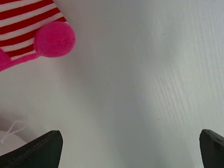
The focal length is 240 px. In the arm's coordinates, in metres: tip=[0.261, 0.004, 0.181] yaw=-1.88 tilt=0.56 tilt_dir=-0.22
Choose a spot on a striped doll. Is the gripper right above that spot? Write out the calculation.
Striped doll: pixel (14, 21)
Where the gripper would land: (139, 79)
Gap right in the image ≈ -0.117 m
Gap up in the image ≈ 0.071 m
Image right, in the arm's axes = (cos(yaw), sin(yaw)) = (cos(-1.88), sin(-1.88)) = (-0.304, -0.953)
Image up, in the arm's axes = (-sin(yaw), cos(yaw)) = (0.953, -0.304)
Move = gap right · image right + gap up · image up = -0.117 · (-0.304, -0.953) + 0.071 · (0.953, -0.304) = (0.103, 0.090) m
Goal = tip + move = (0.261, 0.004) + (0.103, 0.090) = (0.364, 0.094) m
Distance to move = √(0.103² + 0.090²) = 0.137 m
Lined up (within 0.02 m)? 0.137 ≥ 0.02, so no
